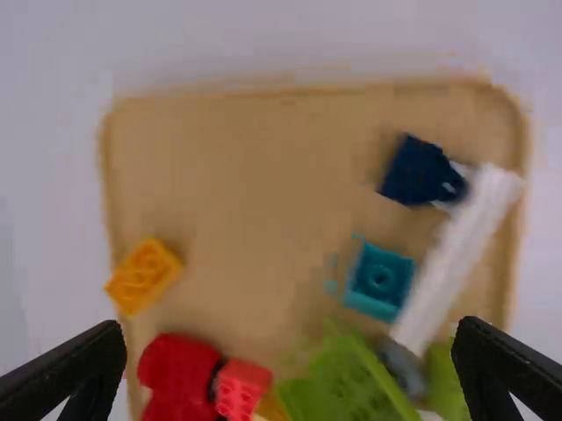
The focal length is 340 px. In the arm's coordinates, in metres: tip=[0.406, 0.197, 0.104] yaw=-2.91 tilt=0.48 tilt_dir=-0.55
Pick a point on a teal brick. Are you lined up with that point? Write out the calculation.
Teal brick: at (380, 281)
Where the gripper would land: (354, 252)
Error right in the image ≈ 0.015 m
Error up in the image ≈ -0.014 m
Image right, in the arm's axes = (cos(yaw), sin(yaw)) = (cos(-2.91), sin(-2.91)) = (-0.973, -0.230)
Image up, in the arm's axes = (-sin(yaw), cos(yaw)) = (0.230, -0.973)
Move = error right × image right + error up × image up = 0.015 × (-0.973, -0.230) + (-0.014) × (0.230, -0.973) = (-0.018, 0.010) m
New position = tip + move = (0.406, 0.197) + (-0.018, 0.010) = (0.388, 0.207) m
Distance to move = √((-0.018)² + 0.010²) = 0.021 m
Lined up (within 0.02 m)? 0.021 ≥ 0.02, so no
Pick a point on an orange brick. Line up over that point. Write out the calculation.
Orange brick: at (144, 276)
Where the gripper would land: (354, 252)
Error right in the image ≈ -0.151 m
Error up in the image ≈ -0.030 m
Image right, in the arm's axes = (cos(yaw), sin(yaw)) = (cos(-2.91), sin(-2.91)) = (-0.973, -0.230)
Image up, in the arm's axes = (-sin(yaw), cos(yaw)) = (0.230, -0.973)
Move = error right × image right + error up × image up = -0.151 × (-0.973, -0.230) + (-0.030) × (0.230, -0.973) = (0.140, 0.064) m
New position = tip + move = (0.406, 0.197) + (0.140, 0.064) = (0.546, 0.261) m
Distance to move = √(0.140² + 0.064²) = 0.154 m
Lined up before moving (within 0.02 m)? 0.154 ≥ 0.02, so no
